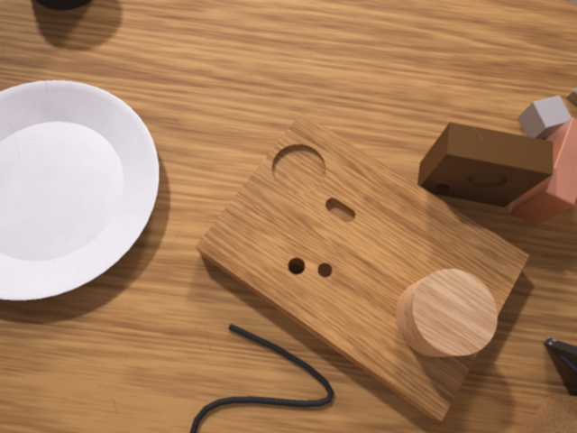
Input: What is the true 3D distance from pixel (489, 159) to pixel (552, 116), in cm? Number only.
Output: 10.9
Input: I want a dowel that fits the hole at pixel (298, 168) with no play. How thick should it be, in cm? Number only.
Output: 4.2
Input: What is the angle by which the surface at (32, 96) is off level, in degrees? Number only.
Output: 25
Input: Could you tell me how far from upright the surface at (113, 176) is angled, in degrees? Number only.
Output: 90
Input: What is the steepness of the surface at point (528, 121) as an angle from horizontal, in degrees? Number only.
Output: 90
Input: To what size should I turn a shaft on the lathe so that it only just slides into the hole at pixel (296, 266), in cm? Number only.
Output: 1.3
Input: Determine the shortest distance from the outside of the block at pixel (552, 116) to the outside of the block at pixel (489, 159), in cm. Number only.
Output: 4.4
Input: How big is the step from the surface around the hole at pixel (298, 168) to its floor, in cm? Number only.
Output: 0.5
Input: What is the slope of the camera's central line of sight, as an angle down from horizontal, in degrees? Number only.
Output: 72
